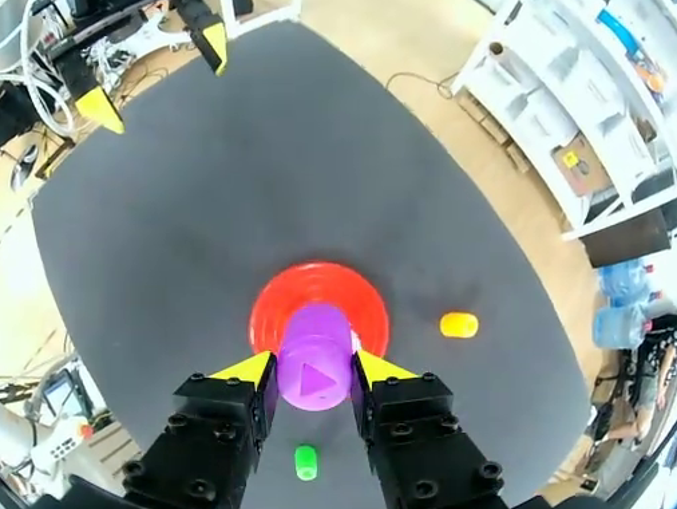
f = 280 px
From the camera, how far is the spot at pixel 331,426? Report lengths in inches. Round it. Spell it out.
Thirteen inches.

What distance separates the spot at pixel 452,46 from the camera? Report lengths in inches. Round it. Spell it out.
Fifty-eight inches.

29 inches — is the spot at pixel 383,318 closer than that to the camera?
Yes.

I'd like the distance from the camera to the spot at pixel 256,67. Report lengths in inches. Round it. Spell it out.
Sixteen inches.

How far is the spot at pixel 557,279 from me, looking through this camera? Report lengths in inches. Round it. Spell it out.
Forty-eight inches.

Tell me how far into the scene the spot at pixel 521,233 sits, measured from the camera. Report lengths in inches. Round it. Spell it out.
Forty-nine inches.

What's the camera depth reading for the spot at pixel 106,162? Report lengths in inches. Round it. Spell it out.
Thirteen inches.

